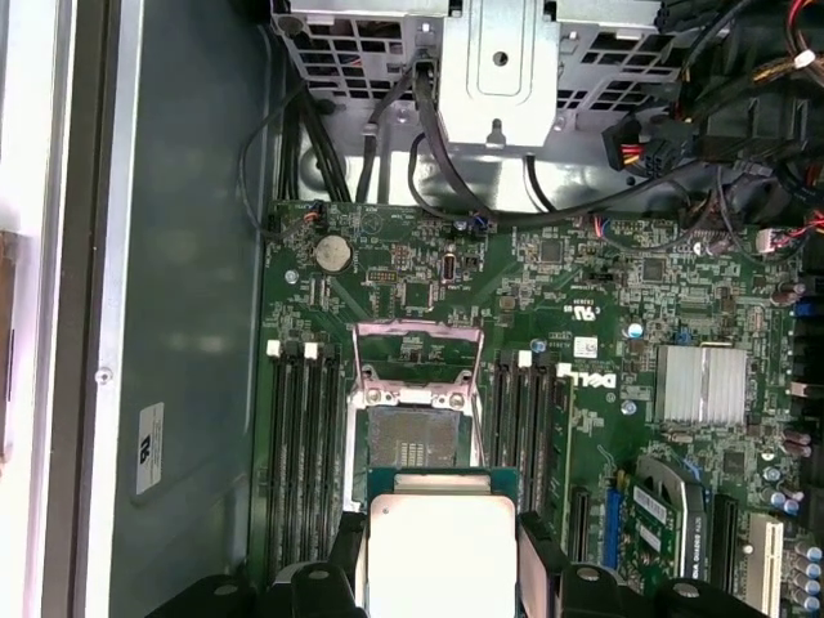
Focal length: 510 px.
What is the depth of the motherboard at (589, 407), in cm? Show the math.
Physical size ≈ 30.1 cm
Endpoints: (257, 386), (789, 421)
Size in the image = √((789 - 257)² + (421 - 386)²) = 533 px
Depth = focal length × physical size / size in the image = 510 × 30.1 / 533 = 28.8 cm
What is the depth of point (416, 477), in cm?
14.8
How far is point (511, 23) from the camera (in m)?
0.207
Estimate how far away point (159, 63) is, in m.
0.155
